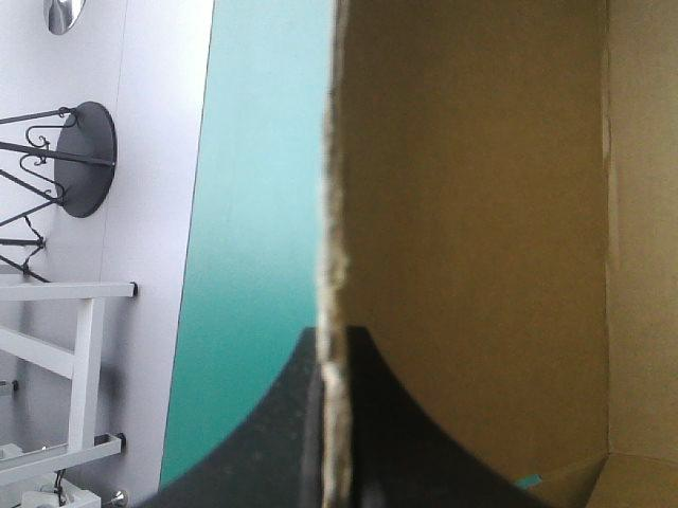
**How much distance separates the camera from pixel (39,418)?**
It's roughly 2.09 meters from the lens.

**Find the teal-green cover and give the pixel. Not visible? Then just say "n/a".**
(260,212)

